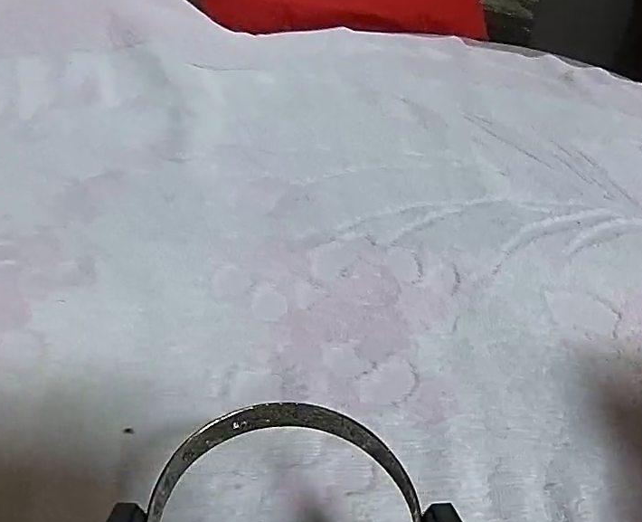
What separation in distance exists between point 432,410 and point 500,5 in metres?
0.947

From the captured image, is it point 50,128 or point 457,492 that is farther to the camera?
point 50,128

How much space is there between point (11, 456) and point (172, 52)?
365 millimetres

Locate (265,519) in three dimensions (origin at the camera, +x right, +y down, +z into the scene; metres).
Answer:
(-0.017, 0.078, 0.156)

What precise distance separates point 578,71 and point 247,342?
531mm

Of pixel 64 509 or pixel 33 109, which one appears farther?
pixel 33 109

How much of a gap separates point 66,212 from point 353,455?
20.1cm

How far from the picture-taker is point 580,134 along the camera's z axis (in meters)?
0.399

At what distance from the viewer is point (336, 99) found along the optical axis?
0.399 meters

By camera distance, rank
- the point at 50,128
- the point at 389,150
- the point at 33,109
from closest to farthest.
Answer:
1. the point at 389,150
2. the point at 50,128
3. the point at 33,109

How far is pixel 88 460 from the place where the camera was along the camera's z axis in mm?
166

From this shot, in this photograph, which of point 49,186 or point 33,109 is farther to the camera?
point 33,109

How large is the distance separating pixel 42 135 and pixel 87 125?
3.5 centimetres

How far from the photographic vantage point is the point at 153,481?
16.3 centimetres

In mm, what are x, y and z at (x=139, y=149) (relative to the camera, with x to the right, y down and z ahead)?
(-110, -72, 328)

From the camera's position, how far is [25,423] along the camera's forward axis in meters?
0.175

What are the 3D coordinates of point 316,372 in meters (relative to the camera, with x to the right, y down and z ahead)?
(-0.002, 0.041, 0.200)

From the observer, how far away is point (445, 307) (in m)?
0.229

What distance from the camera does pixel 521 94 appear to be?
1.479 ft

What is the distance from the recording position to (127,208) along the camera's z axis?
277 mm

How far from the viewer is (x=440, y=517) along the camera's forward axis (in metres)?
0.102

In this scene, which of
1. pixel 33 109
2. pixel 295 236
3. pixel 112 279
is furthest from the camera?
pixel 33 109

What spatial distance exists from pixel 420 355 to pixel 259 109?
0.768 feet
